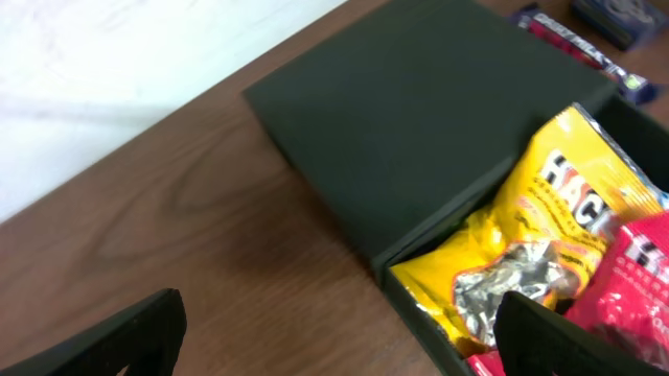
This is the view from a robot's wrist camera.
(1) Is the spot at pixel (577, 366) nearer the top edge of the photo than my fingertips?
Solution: No.
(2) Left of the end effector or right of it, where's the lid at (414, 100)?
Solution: Right.
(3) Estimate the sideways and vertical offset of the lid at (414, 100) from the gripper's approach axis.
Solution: 2.2 in right, 0.9 in up.
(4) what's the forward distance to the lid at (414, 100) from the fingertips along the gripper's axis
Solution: 6.8 in.
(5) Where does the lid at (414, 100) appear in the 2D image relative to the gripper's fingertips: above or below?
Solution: Above.
